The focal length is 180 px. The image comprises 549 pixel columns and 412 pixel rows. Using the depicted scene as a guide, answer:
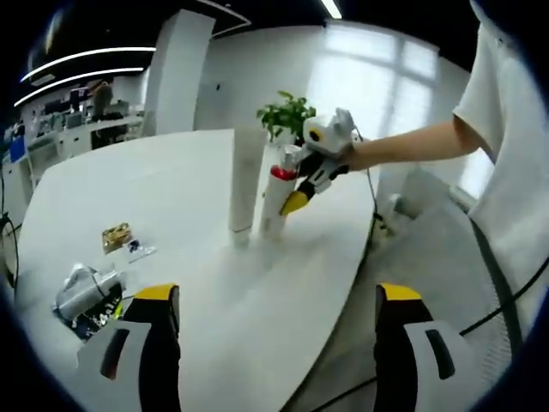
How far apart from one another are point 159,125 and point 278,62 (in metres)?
2.093

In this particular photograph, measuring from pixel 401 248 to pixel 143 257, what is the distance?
0.430 metres

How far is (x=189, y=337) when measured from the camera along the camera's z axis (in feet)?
0.485

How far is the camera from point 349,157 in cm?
31.4

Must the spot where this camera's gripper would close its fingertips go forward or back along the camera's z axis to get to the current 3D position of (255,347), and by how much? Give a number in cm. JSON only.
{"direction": "forward", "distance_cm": 3.6}

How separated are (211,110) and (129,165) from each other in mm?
3302

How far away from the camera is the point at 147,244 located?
0.245 metres

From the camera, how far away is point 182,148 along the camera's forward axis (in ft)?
2.353

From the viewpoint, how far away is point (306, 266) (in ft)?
0.962

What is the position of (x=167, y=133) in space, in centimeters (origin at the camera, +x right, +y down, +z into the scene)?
(-175.4, -113.4, 235.6)

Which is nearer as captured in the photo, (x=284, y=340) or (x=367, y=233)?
(x=284, y=340)

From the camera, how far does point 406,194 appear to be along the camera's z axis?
5.058 ft

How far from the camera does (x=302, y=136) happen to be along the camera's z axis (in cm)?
108.4

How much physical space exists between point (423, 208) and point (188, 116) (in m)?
3.517

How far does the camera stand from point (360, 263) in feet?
1.075

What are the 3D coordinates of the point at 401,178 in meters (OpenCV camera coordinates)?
(1.632, -0.354, 1.991)

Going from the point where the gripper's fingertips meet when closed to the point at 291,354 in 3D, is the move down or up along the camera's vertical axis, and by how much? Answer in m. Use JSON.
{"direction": "down", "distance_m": 0.122}

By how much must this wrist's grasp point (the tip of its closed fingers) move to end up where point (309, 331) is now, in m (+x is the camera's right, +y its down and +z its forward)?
(0.042, 0.110, 0.065)

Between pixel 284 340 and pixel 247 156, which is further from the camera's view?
pixel 247 156

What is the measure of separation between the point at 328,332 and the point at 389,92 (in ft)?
8.546

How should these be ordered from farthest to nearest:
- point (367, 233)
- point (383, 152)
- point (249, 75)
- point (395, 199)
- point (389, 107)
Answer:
point (249, 75) → point (389, 107) → point (395, 199) → point (367, 233) → point (383, 152)

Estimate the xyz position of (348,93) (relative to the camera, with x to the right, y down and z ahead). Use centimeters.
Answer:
(94.3, -148.3, 198.5)

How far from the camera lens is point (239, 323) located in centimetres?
18.4

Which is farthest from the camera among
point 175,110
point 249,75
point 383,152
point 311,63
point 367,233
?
point 249,75

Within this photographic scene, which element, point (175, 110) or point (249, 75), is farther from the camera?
point (249, 75)

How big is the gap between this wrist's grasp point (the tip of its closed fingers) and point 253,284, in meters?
0.136

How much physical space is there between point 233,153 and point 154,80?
3.065 meters
